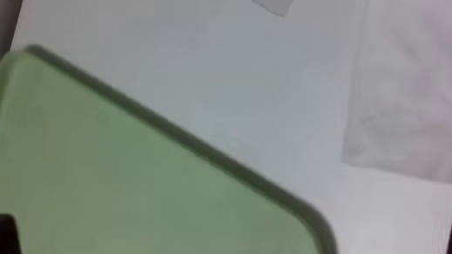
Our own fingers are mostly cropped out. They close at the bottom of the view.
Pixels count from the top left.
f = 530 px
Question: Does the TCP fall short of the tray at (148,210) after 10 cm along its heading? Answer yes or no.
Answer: yes

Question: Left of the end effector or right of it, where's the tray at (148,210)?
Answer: left

